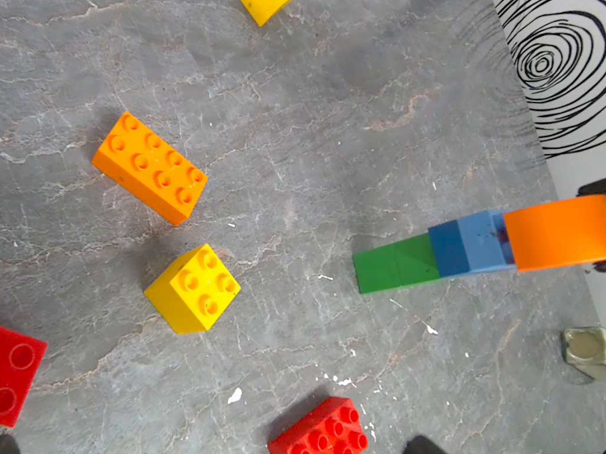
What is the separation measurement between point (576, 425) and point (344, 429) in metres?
0.408

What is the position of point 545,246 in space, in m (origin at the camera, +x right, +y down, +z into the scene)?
(0.122, 0.009, 0.242)

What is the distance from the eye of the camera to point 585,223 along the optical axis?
242mm

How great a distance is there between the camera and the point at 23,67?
194 millimetres

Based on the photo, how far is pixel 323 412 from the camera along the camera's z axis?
27.2 cm

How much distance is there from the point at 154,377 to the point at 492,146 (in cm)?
53.9

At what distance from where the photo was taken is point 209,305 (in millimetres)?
200

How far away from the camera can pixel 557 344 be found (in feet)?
1.858

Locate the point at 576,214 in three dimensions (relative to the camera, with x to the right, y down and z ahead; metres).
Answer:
(0.137, -0.006, 0.243)

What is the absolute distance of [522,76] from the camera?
0.778 m

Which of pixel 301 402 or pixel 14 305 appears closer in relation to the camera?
pixel 14 305

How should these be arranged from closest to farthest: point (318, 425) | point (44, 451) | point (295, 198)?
1. point (44, 451)
2. point (318, 425)
3. point (295, 198)

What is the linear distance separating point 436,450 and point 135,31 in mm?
273

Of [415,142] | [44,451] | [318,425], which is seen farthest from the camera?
[415,142]

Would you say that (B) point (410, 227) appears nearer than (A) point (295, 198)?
No

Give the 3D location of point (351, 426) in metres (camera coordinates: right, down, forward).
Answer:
(0.028, 0.125, 0.278)

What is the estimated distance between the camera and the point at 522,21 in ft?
2.551

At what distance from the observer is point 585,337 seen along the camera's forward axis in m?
0.565

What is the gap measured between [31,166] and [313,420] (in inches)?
8.87

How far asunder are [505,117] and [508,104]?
0.035 metres

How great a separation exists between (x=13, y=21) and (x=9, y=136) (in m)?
0.069

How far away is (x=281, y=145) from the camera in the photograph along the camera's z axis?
0.323 m

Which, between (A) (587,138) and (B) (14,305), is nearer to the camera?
(B) (14,305)
